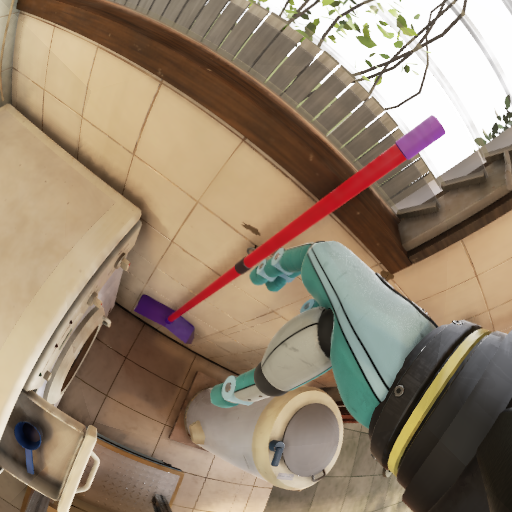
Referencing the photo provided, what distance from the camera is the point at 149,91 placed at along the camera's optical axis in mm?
277

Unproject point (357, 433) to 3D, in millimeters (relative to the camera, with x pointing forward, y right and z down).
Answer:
(1481, 818, 1430)

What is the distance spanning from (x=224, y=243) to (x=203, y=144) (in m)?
0.20

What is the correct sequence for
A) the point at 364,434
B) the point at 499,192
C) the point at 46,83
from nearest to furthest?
the point at 499,192
the point at 46,83
the point at 364,434

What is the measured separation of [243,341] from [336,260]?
30.27 inches

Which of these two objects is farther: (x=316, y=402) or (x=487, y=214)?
(x=316, y=402)

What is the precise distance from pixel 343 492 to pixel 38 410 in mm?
2061

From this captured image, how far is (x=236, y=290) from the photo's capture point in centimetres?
58.3

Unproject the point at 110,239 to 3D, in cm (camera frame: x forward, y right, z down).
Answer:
(37.2, -25.3, -2.9)

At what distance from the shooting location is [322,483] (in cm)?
111.5

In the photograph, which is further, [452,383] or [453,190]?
[453,190]

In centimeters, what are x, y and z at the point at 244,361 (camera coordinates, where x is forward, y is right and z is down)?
(99.8, -5.0, 46.1)

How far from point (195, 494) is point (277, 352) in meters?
1.33

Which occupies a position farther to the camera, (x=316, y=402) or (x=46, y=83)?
(x=316, y=402)

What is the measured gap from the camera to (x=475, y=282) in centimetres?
33.4

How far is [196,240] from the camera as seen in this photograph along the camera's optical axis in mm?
491

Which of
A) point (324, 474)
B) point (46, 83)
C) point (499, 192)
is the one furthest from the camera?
point (324, 474)

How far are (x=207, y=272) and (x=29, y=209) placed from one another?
1.347 feet

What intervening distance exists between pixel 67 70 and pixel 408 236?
0.67m

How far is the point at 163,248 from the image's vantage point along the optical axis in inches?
21.64

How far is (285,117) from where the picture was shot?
289 millimetres

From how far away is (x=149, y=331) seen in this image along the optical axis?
3.450 ft

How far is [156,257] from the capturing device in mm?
589
